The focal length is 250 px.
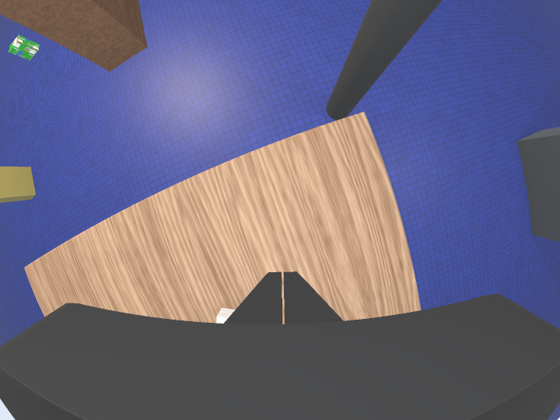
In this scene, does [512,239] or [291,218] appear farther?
[512,239]

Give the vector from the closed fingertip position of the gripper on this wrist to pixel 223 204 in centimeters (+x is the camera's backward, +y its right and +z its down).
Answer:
(-10.9, -5.9, -4.5)

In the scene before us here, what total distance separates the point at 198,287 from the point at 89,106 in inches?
49.08

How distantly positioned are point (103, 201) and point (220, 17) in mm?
990

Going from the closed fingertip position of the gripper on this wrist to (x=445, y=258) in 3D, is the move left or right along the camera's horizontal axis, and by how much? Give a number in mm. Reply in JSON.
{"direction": "right", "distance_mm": 719}

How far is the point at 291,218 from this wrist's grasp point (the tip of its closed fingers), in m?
0.11

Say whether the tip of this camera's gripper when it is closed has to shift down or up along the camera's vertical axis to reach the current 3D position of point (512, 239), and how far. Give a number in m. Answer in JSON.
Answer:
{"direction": "down", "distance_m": 0.113}

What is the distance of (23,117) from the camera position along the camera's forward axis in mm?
963

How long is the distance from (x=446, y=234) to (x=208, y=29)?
53.32 inches

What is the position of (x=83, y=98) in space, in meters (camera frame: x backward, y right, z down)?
(-0.931, -1.010, -0.574)

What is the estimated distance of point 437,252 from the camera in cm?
92.3

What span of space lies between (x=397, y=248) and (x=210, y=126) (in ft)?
2.83

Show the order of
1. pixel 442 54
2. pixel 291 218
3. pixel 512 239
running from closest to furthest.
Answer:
pixel 291 218 → pixel 442 54 → pixel 512 239

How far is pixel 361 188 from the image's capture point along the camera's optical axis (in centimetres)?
24.2

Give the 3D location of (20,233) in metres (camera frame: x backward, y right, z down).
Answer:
(-1.046, -1.742, 0.159)

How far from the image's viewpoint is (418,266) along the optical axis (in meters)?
0.93

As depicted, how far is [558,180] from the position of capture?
2.041 feet

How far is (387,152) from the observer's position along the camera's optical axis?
894mm

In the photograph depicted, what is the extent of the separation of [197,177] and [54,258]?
286 millimetres

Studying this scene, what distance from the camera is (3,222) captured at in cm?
105.5

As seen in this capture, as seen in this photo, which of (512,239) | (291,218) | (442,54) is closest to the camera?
(291,218)

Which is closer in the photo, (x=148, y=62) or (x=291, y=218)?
(x=291, y=218)

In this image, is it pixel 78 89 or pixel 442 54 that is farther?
pixel 78 89

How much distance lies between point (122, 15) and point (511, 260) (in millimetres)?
2155

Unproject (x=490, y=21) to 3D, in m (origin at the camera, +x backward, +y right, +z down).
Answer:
(-0.768, 1.179, -1.057)

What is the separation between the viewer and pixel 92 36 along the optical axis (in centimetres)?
63.5

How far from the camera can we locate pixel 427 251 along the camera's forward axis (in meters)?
0.93
